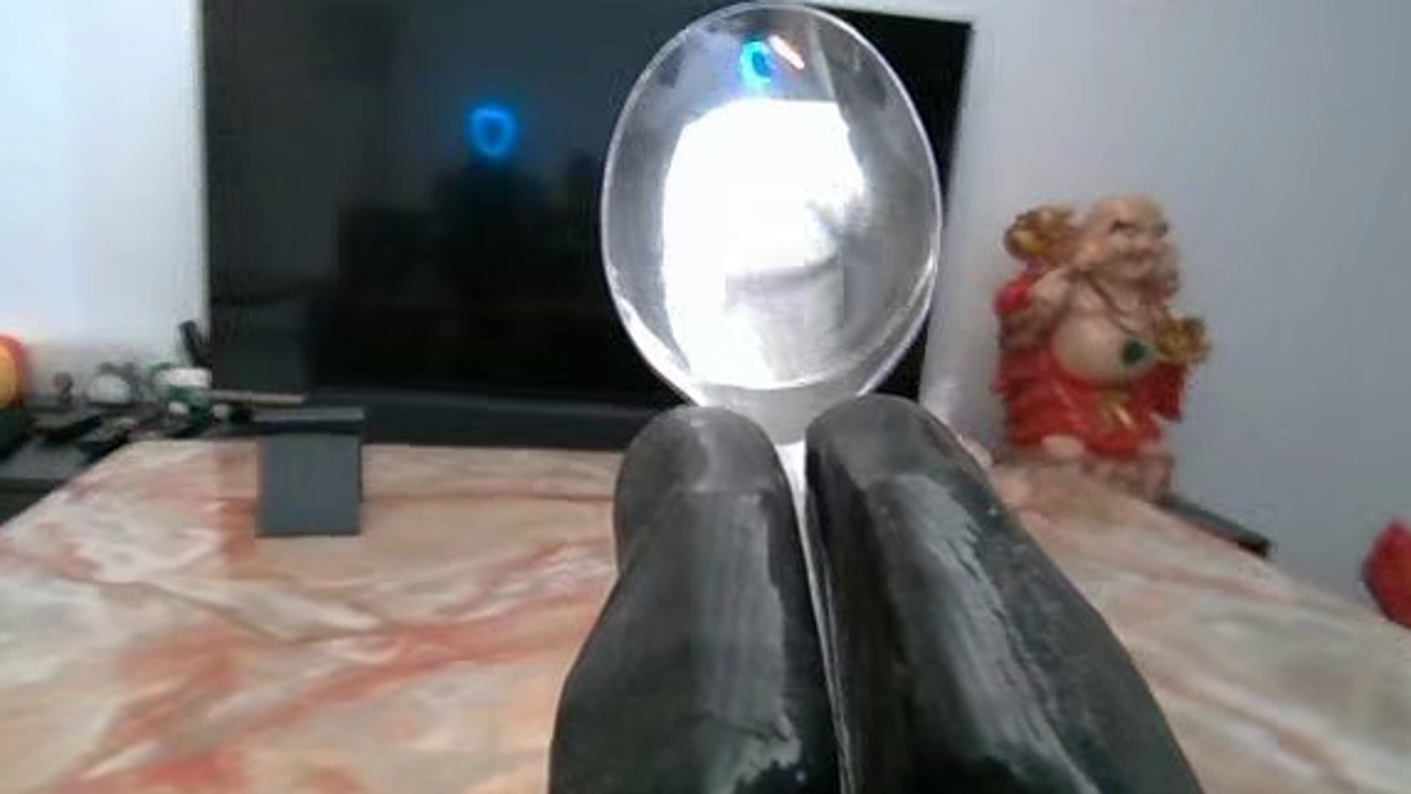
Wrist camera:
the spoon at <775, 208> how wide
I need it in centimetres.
5 centimetres.

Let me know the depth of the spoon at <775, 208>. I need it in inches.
5 inches.

